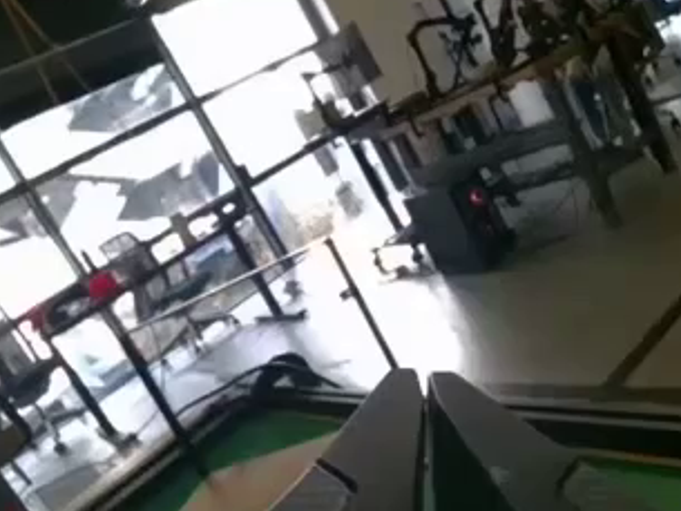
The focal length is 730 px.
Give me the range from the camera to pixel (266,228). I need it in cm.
About 462.9 cm from the camera.

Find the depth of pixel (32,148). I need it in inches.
Roughly 170.8 in from the viewpoint.

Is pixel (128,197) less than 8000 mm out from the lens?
yes

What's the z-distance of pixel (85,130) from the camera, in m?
Somewhere near 4.440 m.

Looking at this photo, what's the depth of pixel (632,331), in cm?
Pixel (632,331) sits about 205.5 cm away.

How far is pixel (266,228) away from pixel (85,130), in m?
They're about 1.225 m apart.

